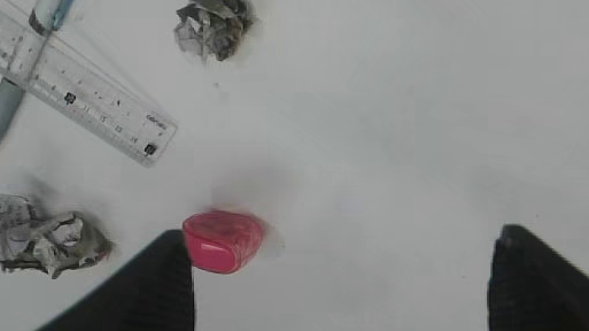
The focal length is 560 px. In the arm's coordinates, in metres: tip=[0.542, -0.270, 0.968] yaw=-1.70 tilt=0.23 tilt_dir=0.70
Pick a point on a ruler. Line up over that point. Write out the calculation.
Ruler: at (63, 81)
Where the gripper would land: (390, 84)
Gap right in the picture ~ -0.175 m
Gap up in the picture ~ -0.003 m
Picture right, in the arm's axes = (cos(yaw), sin(yaw)) = (cos(-1.70), sin(-1.70)) = (-0.129, -0.992)
Picture up, in the arm's axes = (-sin(yaw), cos(yaw)) = (0.992, -0.129)
Move = gap right * picture right + gap up * picture up = -0.175 * (-0.129, -0.992) + (-0.003) * (0.992, -0.129) = (0.020, 0.174) m
Target = tip + move = (0.542, -0.270) + (0.020, 0.174) = (0.562, -0.096) m
Distance to move = sqrt(0.020**2 + 0.174**2) = 0.175 m
Already lined up (within 0.02 m)? 0.175 >= 0.02, so no
